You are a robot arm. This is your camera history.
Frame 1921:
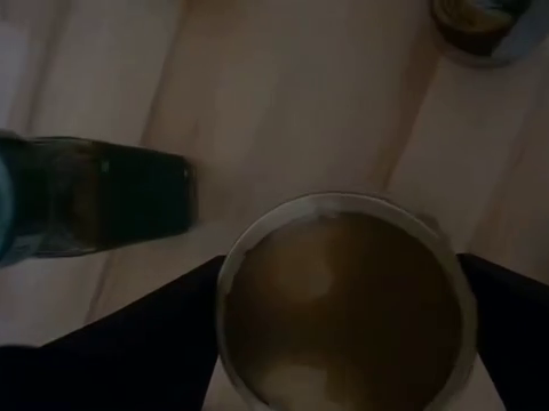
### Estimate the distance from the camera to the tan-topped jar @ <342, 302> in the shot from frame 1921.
90 mm

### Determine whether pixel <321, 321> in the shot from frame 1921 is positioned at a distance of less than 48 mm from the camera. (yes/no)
No

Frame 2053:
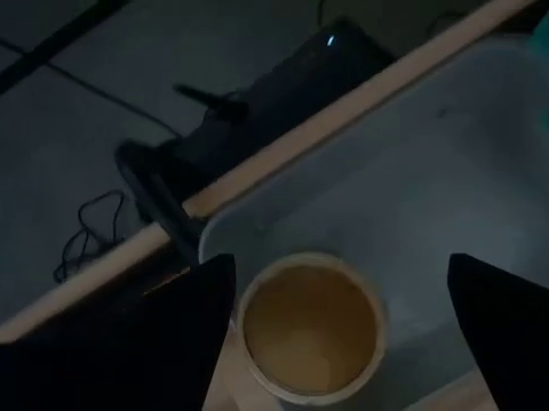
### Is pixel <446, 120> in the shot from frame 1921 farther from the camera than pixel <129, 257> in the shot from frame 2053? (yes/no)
No

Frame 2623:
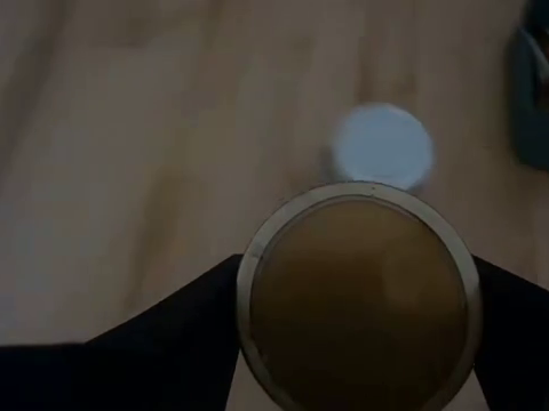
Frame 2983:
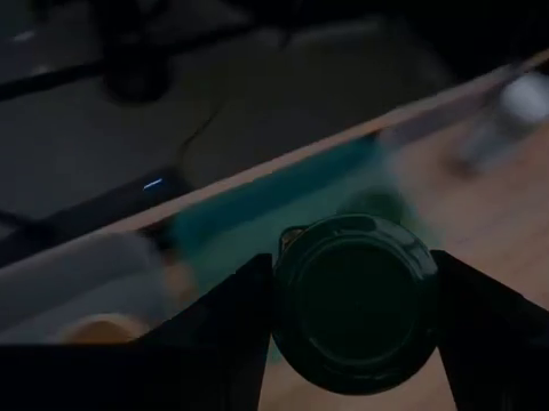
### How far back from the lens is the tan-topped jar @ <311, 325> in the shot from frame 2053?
146 mm

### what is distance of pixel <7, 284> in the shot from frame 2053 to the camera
1323 mm

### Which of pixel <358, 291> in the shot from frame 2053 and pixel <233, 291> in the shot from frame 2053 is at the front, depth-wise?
Pixel <233, 291> in the shot from frame 2053

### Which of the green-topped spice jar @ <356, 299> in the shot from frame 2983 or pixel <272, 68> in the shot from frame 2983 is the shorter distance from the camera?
The green-topped spice jar @ <356, 299> in the shot from frame 2983

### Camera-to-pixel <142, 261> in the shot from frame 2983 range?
268 mm

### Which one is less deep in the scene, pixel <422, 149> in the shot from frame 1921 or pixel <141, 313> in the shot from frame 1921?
Pixel <141, 313> in the shot from frame 1921

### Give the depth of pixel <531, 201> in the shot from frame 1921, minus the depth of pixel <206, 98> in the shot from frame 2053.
-490 mm

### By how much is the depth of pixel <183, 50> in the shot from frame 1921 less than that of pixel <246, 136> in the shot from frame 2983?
1228 mm

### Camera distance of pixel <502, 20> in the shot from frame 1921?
117 mm

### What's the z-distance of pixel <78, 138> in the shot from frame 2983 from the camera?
1340 mm

